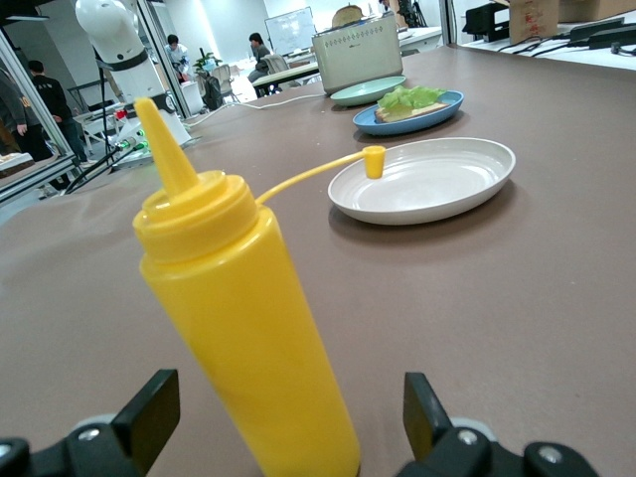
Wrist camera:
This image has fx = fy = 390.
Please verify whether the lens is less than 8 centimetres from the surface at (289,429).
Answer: no
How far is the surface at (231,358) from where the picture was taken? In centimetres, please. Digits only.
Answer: 12.4
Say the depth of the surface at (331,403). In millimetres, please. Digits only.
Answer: 156
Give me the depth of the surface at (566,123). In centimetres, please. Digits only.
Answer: 49.3
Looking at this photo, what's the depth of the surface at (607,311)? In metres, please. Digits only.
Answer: 0.224
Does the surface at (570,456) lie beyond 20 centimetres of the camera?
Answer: no
